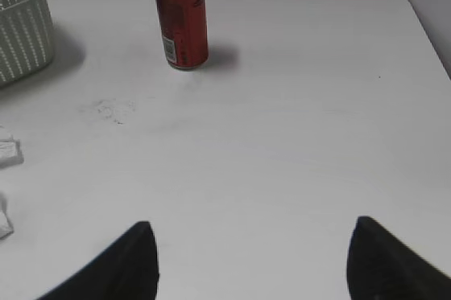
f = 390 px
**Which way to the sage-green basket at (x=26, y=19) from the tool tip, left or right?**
Compared with the jaws, the sage-green basket at (x=26, y=19) is off to the left.

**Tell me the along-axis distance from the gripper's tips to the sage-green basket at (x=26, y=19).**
Along the gripper's pointing direction, the sage-green basket at (x=26, y=19) lies ahead of the fingertips by 36.9 cm.

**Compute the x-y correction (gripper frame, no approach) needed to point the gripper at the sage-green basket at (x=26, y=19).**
The sideways and vertical offset from the gripper's axis to the sage-green basket at (x=26, y=19) is 24.3 cm to the left and 4.3 cm up.

